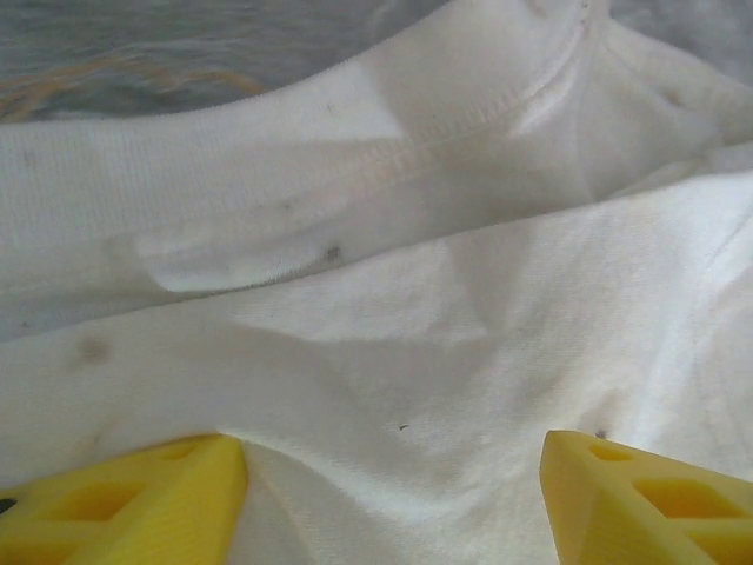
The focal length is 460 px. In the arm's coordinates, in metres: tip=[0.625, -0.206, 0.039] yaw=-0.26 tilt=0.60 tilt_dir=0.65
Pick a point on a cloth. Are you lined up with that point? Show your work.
Cloth: at (477, 234)
Spot straight below the gripper: (383, 452)
Offset right in the picture ≈ 0.027 m
Offset up in the picture ≈ 0.047 m
Picture right, in the arm's axes = (cos(yaw), sin(yaw)) = (cos(-0.26), sin(-0.26)) = (0.966, -0.257)
Picture up, in the arm's axes = (-sin(yaw), cos(yaw)) = (0.257, 0.966)
Move = offset right * picture right + offset up * picture up = 0.027 * (0.966, -0.257) + 0.047 * (0.257, 0.966) = (0.038, 0.038) m
New position = tip + move = (0.625, -0.206) + (0.038, 0.038) = (0.663, -0.168) m
Distance to move = sqrt(0.038^2 + 0.038^2) = 0.054 m
Lined up (within 0.02 m)? 0.054 >= 0.02, so no
